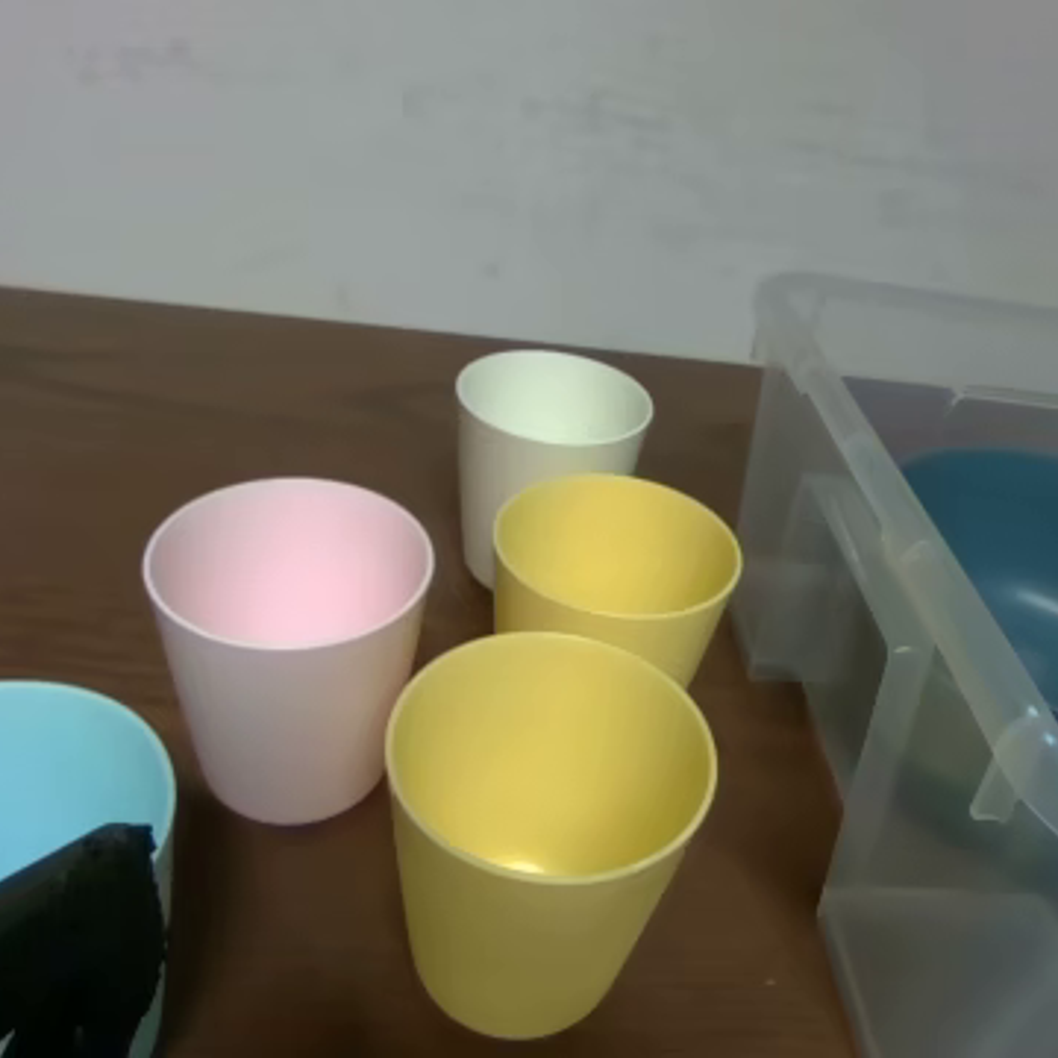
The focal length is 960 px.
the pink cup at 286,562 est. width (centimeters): 6.2
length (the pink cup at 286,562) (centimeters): 10.0
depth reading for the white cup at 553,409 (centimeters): 39.0
